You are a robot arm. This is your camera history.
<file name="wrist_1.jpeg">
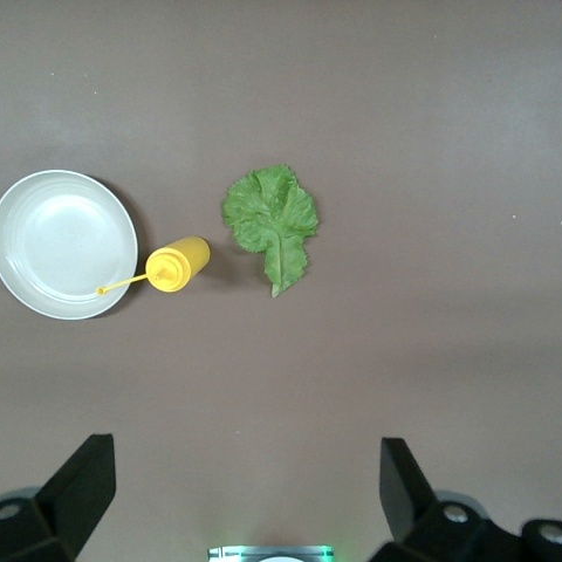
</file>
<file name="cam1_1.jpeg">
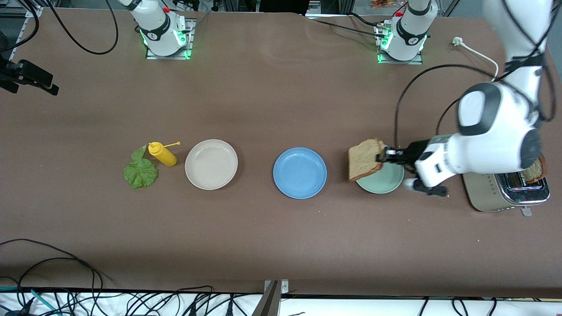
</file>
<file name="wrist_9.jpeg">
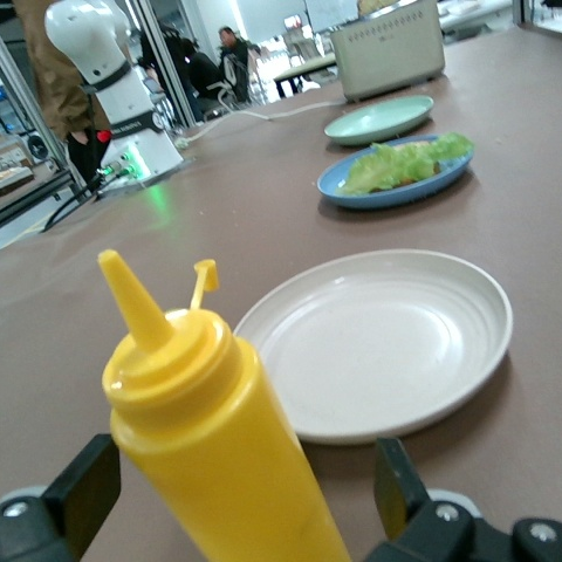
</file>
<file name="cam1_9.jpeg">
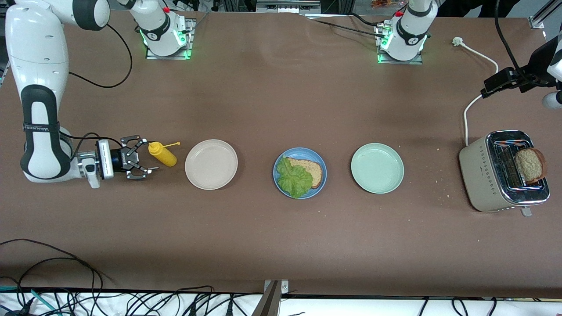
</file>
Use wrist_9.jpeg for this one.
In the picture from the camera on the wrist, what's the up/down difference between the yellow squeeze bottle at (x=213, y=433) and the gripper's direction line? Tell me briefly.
I'd say 26 millimeters up.
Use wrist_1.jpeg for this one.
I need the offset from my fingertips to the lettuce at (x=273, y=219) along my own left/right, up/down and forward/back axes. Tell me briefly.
Shift 4 millimeters to the right, 92 millimeters up and 439 millimeters forward.
